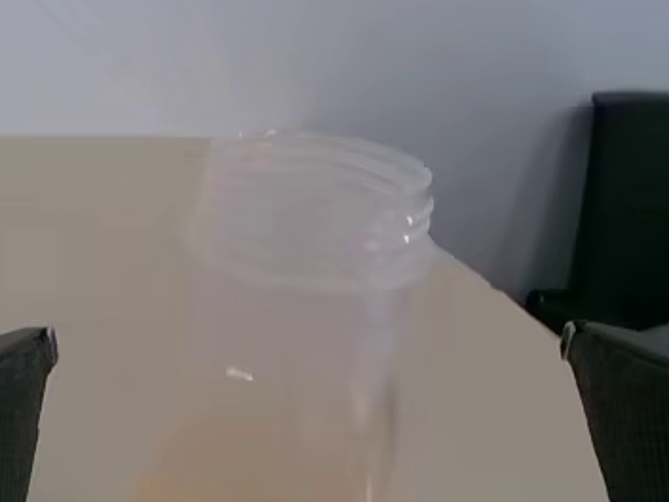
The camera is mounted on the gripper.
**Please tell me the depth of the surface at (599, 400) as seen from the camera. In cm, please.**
9.4 centimeters

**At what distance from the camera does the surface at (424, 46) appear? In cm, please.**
85.7 centimeters

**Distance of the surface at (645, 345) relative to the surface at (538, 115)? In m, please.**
0.895 meters

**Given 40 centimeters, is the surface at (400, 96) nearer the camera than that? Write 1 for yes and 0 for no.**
0

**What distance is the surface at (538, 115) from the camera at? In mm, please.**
942 millimeters

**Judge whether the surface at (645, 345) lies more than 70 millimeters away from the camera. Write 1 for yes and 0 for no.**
1

